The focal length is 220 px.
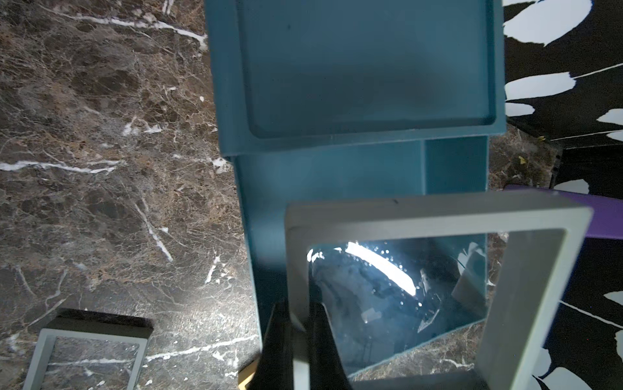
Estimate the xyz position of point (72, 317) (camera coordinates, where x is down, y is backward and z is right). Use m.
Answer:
(0.148, -0.270, -0.289)

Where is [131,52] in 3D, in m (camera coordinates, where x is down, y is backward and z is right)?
(-0.162, -0.276, -0.221)

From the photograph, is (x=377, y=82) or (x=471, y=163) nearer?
(x=377, y=82)

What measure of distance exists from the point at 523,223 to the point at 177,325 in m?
0.378

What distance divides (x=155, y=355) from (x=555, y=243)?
0.414 meters

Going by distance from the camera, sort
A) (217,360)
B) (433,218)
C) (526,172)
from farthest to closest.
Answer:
1. (526,172)
2. (217,360)
3. (433,218)

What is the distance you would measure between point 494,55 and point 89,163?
0.412 meters

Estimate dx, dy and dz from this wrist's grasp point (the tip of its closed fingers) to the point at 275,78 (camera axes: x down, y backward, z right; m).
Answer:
(-0.101, -0.013, -0.015)

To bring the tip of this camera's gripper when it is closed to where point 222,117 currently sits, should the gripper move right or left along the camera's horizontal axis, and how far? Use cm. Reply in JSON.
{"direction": "left", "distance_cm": 3.9}

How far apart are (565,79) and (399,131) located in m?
0.464

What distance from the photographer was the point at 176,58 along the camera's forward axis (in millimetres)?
290

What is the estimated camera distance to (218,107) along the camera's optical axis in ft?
0.335

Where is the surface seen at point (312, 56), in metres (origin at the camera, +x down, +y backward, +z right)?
(-0.064, -0.112, 0.004)

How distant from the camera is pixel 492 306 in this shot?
109 mm

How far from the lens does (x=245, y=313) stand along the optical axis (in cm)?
32.8

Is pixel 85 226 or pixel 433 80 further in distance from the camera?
pixel 85 226

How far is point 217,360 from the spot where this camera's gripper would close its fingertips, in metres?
0.317

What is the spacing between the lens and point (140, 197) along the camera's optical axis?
0.934ft

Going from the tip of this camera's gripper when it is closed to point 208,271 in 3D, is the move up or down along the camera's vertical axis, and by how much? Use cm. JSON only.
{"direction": "down", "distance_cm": 5.9}

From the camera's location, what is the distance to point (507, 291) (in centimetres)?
10.1

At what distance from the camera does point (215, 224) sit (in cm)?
31.1

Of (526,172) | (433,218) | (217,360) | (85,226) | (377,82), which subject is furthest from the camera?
(526,172)

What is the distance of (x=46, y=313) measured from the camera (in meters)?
0.263

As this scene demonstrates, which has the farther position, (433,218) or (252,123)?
(252,123)

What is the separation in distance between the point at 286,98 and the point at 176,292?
1.013 ft

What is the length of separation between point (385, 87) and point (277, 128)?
6.7cm

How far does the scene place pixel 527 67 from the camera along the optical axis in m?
0.358
